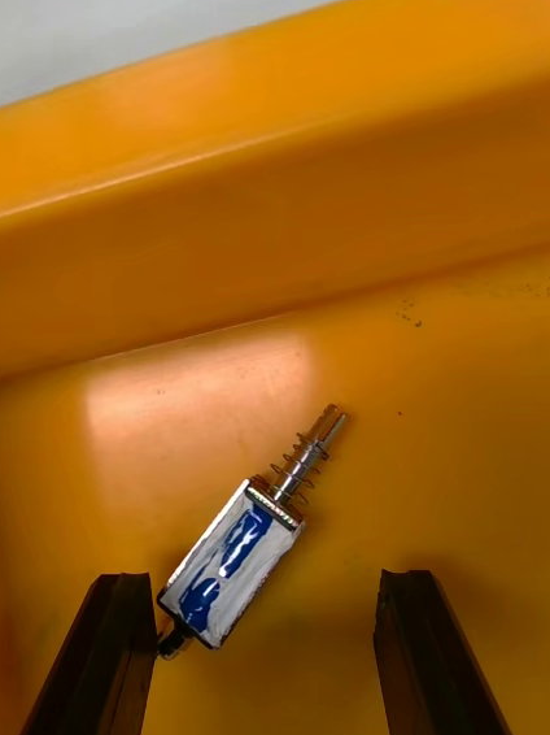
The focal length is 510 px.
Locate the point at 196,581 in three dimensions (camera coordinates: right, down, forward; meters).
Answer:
(-0.016, 0.044, 0.105)

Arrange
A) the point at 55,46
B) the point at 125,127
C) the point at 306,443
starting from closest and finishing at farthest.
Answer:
1. the point at 125,127
2. the point at 306,443
3. the point at 55,46

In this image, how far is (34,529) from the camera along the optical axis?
0.125 meters

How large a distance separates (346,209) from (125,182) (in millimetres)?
33

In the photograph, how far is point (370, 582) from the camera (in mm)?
113

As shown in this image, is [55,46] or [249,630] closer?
[249,630]

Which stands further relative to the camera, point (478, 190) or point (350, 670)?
point (350, 670)

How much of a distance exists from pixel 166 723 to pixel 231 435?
66mm

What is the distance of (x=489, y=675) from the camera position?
108mm

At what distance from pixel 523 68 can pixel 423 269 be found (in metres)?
0.058

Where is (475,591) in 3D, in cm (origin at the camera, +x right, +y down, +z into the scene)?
(4.3, 4.8, 11.0)

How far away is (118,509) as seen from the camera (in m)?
0.123

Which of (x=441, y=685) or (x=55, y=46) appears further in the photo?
(x=55, y=46)

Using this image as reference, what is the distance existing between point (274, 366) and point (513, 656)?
7.9 centimetres

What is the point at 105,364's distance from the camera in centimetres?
12.6

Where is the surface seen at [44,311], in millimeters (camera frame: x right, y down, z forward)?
(-42, -10, 91)

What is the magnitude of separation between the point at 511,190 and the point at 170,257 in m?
0.056

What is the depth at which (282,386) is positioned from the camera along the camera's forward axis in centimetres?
11.9

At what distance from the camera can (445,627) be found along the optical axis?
0.086 m

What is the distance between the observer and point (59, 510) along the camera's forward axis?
0.125 metres

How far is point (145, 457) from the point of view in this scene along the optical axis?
123 millimetres

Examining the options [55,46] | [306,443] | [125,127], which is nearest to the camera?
[125,127]
